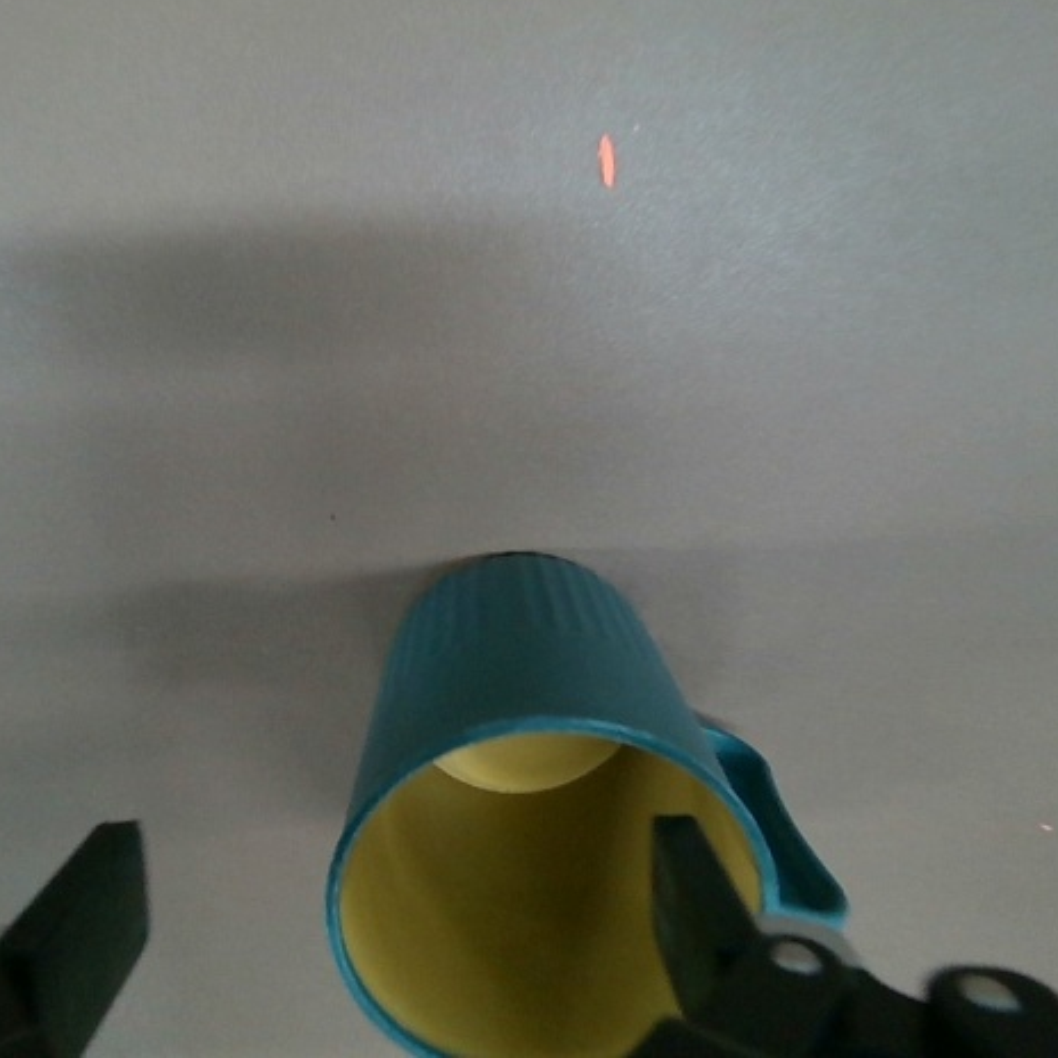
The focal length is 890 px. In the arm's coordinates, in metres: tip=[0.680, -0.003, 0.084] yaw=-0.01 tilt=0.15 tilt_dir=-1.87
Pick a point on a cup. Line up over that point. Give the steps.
Cup: at (509, 717)
Going straight down, the gripper lands at: (427, 652)
Error right in the image ≈ 0.020 m
Error up in the image ≈ 0.025 m, after correcting for the viewing angle (in raw pixels, the point is below the landing spot)
Image right, in the arm's axes = (cos(yaw), sin(yaw)) = (cos(-0.01), sin(-0.01)) = (1.000, -0.010)
Image up, in the arm's axes = (-sin(yaw), cos(yaw)) = (0.010, 1.000)
Move = error right × image right + error up × image up = 0.020 × (1.000, -0.010) + 0.025 × (0.010, 1.000) = (0.020, 0.025) m
New position = tip + move = (0.680, -0.003) + (0.020, 0.025) = (0.700, 0.022) m
Distance to move = √(0.020² + 0.025²) = 0.032 m
Already lined up (within 0.02 m)? 0.032 ≥ 0.02, so no
